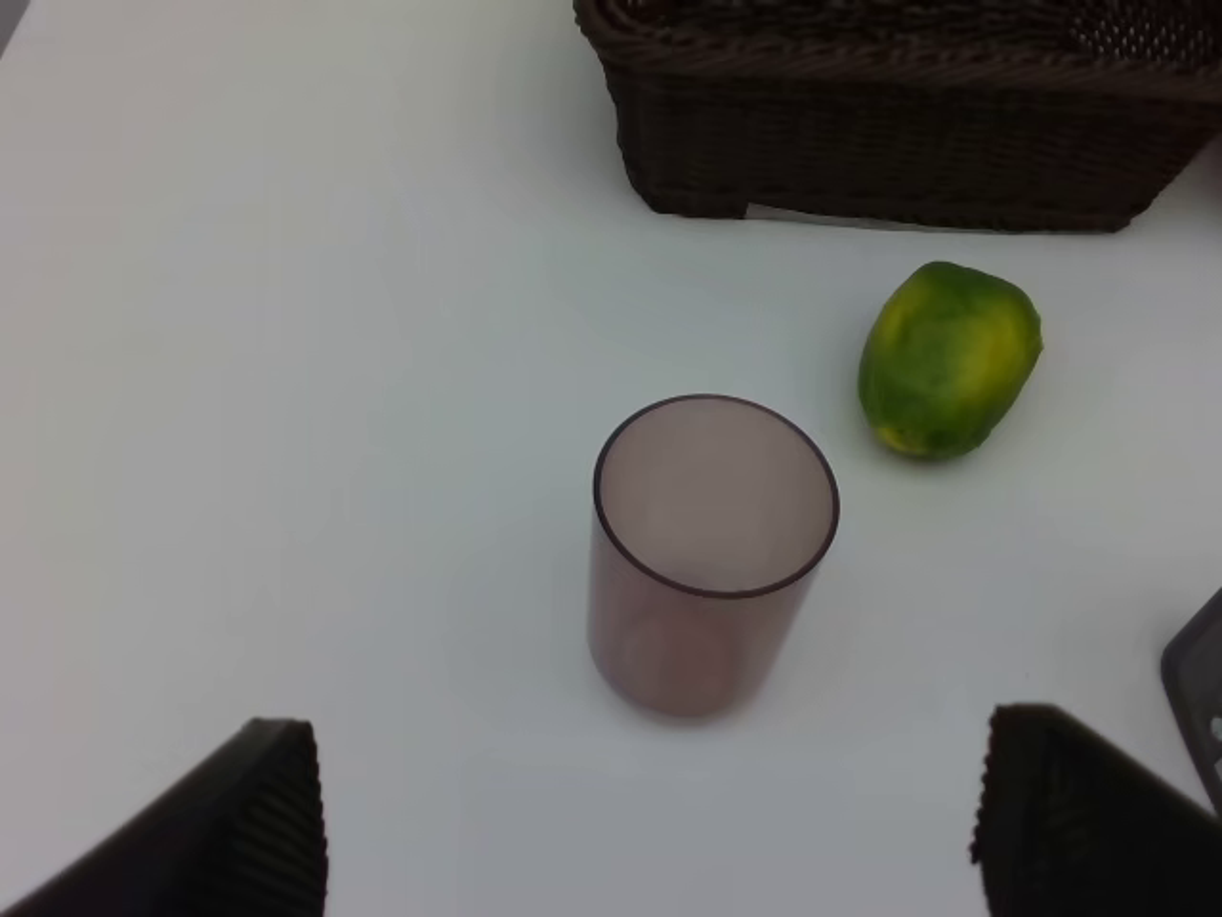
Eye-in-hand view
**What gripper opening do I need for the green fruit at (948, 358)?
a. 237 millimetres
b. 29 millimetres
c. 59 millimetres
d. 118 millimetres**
c

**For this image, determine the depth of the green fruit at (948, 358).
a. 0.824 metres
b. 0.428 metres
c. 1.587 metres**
b

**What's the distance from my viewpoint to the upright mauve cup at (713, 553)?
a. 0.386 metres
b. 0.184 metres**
a

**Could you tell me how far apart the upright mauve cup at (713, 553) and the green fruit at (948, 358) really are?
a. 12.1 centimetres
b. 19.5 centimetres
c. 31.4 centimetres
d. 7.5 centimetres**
a

